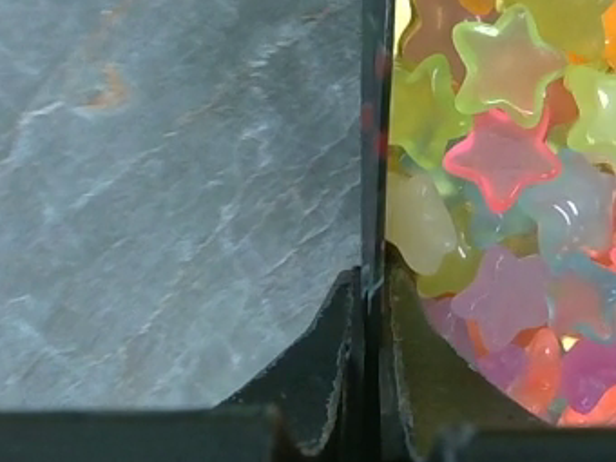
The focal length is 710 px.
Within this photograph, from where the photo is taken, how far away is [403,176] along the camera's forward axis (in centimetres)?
13.7

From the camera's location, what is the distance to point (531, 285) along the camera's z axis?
0.452 ft

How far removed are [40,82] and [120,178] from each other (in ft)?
0.13

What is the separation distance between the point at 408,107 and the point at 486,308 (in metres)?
0.04

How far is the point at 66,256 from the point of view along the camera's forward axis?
24.9 cm

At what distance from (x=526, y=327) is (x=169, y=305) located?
5.35 inches

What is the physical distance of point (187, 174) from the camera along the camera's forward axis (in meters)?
0.23

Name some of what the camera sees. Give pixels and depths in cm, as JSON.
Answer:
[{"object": "glaring gold tin", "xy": [377, 87], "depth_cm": 13.0}]

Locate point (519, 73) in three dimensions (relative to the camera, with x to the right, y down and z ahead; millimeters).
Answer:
(39, -29, 127)

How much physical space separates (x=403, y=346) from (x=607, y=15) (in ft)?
0.24

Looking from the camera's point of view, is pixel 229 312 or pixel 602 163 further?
pixel 229 312

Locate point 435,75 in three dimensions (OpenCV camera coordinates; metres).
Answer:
(0.024, -0.029, 0.130)

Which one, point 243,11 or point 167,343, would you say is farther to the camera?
point 167,343

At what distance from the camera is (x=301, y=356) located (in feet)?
0.32

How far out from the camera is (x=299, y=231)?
8.86 inches

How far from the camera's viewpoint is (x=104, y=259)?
0.806 ft

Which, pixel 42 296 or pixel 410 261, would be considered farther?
pixel 42 296

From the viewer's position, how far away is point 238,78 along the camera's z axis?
0.22 metres
